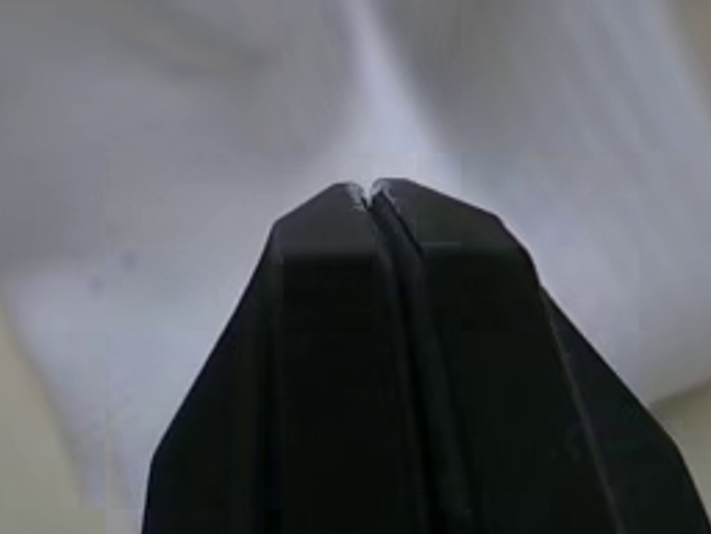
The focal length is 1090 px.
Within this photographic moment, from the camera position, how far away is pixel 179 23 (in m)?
0.133

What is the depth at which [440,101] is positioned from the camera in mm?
130

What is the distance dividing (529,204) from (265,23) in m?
0.038

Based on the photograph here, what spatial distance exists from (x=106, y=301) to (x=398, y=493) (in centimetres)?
7.4

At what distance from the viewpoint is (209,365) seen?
71mm

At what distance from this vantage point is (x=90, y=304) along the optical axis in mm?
129

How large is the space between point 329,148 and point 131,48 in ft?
0.095

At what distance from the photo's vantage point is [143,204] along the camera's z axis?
131mm

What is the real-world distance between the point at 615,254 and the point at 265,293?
6.6cm

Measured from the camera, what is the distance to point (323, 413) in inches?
2.55

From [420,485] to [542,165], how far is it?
7.4cm

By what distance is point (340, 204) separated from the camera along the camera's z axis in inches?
3.58

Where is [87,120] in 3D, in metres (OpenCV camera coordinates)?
(-0.034, -0.018, 0.135)

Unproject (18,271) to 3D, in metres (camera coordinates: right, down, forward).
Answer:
(-0.042, 0.001, 0.134)

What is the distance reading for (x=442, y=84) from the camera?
0.130 meters

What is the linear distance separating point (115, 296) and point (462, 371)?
70mm

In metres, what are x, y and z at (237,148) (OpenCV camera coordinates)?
(-0.015, -0.014, 0.131)

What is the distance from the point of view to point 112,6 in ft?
0.442

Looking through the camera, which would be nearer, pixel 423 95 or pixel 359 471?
pixel 359 471
